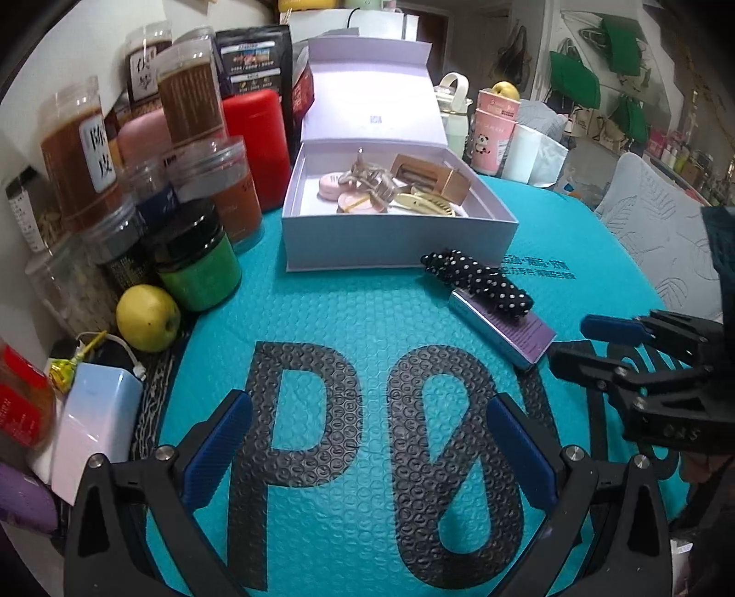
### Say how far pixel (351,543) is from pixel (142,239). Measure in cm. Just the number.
26.0

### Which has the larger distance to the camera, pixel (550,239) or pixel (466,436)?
pixel (550,239)

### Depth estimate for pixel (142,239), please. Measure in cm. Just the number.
17.1

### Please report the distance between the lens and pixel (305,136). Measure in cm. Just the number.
34.8

